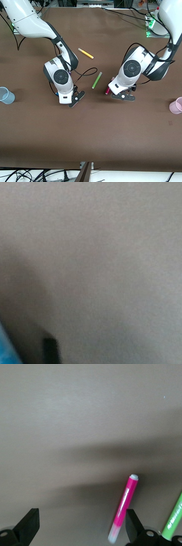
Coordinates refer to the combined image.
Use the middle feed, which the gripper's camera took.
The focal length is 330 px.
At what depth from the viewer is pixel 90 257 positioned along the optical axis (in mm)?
155

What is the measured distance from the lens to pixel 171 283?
16.5 centimetres

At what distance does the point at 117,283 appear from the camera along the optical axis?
16.0 cm

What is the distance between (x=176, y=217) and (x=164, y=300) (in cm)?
4.0

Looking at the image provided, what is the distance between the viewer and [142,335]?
0.554 ft

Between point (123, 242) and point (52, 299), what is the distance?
0.140ft

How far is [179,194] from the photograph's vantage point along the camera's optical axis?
0.155 m

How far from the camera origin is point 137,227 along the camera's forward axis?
155mm

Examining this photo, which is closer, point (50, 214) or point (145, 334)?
point (50, 214)

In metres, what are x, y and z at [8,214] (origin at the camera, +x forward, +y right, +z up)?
(0.143, -0.037, 0.027)

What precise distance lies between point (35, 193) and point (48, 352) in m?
0.071

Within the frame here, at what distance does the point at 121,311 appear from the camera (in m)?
0.164

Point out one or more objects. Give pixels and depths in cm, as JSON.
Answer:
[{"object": "blue marker", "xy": [1, 361], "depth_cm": 14.6}]

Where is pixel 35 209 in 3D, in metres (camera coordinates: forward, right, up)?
(0.144, -0.025, 0.029)

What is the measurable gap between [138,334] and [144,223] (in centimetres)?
5.4

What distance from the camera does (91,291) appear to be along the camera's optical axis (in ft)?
0.521

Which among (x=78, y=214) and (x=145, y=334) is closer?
(x=78, y=214)
